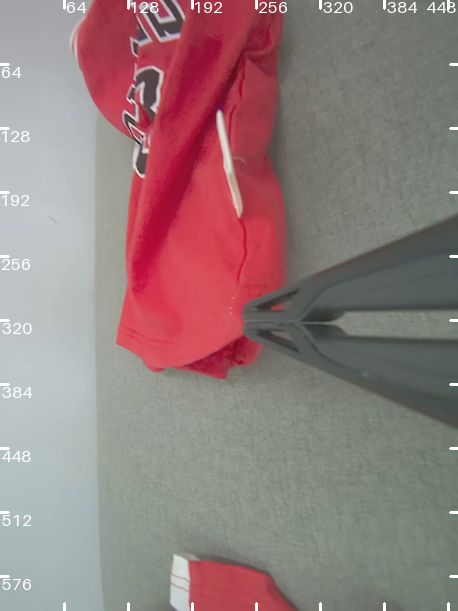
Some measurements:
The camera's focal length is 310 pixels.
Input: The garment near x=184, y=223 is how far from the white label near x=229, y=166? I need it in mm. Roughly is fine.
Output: Around 45 mm.
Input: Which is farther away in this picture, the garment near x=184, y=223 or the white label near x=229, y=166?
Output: The garment.
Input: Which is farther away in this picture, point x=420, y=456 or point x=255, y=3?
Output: Point x=255, y=3.
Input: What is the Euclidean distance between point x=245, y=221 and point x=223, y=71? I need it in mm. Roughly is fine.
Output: Around 94 mm.
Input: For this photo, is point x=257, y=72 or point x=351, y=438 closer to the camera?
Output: Point x=351, y=438.
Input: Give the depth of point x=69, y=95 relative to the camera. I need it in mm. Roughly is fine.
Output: Around 617 mm.
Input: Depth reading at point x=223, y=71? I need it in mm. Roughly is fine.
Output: Around 185 mm.
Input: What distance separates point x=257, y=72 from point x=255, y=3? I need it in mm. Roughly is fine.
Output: Around 37 mm.
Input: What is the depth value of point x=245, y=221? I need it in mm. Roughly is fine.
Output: Around 166 mm.
